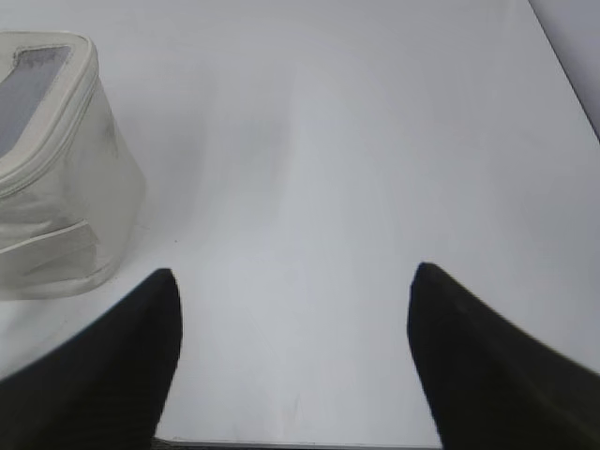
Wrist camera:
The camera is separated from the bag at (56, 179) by twenty-seven centimetres.
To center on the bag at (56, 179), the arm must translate left.
